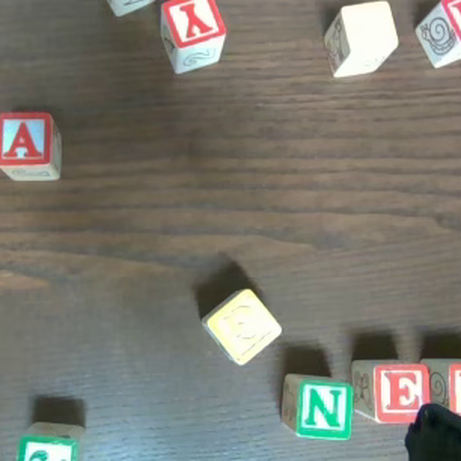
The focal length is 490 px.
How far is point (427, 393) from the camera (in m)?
0.261
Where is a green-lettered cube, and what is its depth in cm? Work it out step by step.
Pixel: (315, 402)
Opposite edges: (281, 403), (352, 411)
Span in pixels = √((352 − 281)² + (411 − 403)²) = 71 px
Actual span ≈ 3.7 cm
Distance = focal length × actual span / span in pixels = 490 × 3.7 / 71 = 25.5 cm
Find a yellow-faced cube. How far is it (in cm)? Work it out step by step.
Pixel: (241, 326)
Opposite edges: (223, 303), (262, 350)
Span in pixels = √((262 − 223)² + (350 − 303)²) = 61 px
Actual span ≈ 3.2 cm
Distance = focal length × actual span / span in pixels = 490 × 3.2 / 61 = 25.7 cm
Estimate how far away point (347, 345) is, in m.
0.293
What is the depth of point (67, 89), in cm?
30.1
